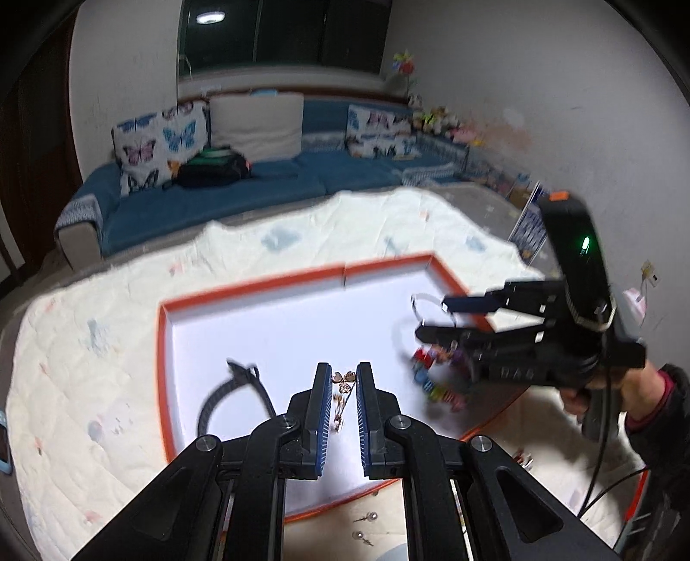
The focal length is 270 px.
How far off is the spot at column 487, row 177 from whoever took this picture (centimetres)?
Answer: 150.3
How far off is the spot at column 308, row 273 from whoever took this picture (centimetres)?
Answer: 24.9
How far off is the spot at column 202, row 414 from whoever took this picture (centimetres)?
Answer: 16.4
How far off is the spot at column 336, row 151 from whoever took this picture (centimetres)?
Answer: 167.1
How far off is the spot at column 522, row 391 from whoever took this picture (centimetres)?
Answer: 20.4
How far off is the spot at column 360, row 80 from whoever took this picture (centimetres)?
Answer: 200.7
